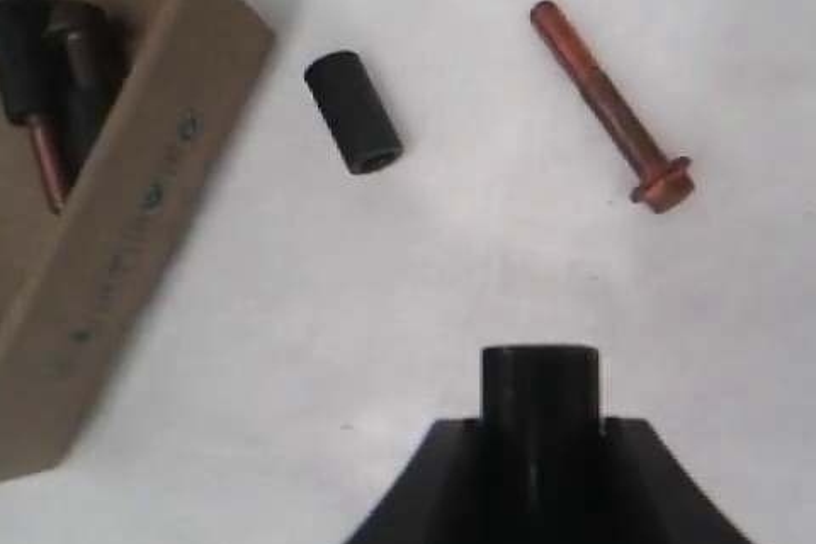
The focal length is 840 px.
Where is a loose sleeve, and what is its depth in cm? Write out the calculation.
Pixel: (354, 113)
Endpoints: (325, 55), (382, 169)
Size in pixels = √((382 - 325)² + (169 - 55)²) = 127 px
Physical size ≈ 3.9 cm
Depth = focal length · physical size / size in pixels = 840 · 3.9 / 127 = 25.8 cm
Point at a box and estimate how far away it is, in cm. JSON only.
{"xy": [124, 245], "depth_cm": 24.9}
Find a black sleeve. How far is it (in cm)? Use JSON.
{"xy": [539, 475], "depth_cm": 10.7}
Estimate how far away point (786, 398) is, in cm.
26.3
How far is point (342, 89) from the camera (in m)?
0.262
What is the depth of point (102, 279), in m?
0.247
